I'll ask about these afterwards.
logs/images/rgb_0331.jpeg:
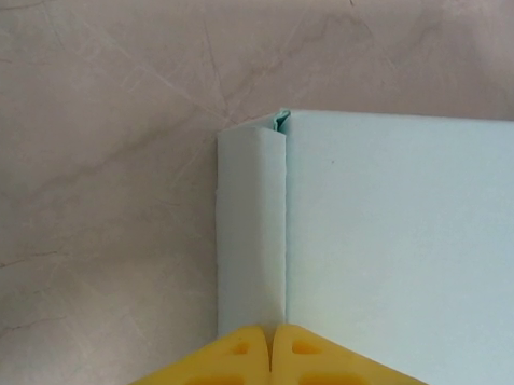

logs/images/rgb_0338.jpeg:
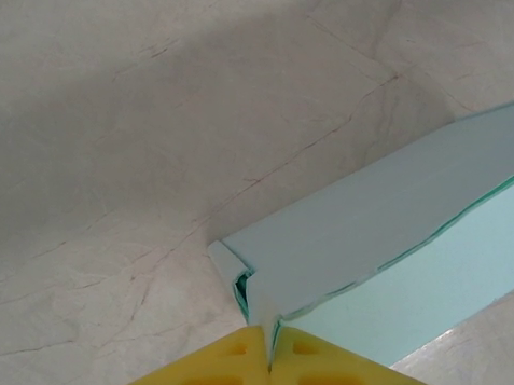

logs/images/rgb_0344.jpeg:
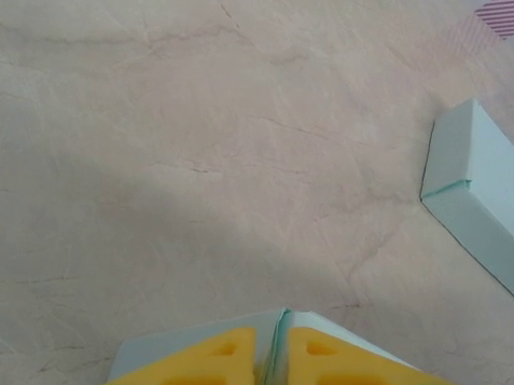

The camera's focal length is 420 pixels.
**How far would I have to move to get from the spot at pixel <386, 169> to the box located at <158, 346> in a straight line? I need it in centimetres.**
22.6 cm

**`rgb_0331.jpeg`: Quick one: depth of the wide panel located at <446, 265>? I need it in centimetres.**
11.6 cm

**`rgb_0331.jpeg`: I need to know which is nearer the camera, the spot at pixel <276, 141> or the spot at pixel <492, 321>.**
the spot at pixel <276, 141>

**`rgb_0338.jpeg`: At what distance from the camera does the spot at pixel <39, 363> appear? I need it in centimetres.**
19.2 cm

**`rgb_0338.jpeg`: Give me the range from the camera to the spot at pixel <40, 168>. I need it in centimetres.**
19.8 cm

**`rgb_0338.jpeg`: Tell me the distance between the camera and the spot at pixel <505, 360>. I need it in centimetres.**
22.9 cm

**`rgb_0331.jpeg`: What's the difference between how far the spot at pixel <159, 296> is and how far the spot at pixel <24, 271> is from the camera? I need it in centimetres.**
2.1 cm

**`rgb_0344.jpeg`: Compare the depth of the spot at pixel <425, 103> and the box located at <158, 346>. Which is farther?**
the spot at pixel <425, 103>

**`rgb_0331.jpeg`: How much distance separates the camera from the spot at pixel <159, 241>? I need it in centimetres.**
11.7 cm

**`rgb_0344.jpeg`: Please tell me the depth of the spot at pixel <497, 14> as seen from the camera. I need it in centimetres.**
58.8 cm

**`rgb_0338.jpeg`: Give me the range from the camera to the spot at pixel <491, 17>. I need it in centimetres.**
24.2 cm

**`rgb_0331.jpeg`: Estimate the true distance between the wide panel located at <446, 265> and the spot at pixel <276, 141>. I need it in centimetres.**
6.2 cm

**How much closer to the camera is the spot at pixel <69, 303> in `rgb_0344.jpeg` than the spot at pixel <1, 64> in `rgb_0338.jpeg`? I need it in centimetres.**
3.4 cm

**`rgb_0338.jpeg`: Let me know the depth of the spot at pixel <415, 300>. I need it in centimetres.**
9.7 cm

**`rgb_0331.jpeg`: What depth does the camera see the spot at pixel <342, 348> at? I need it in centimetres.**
7.9 cm

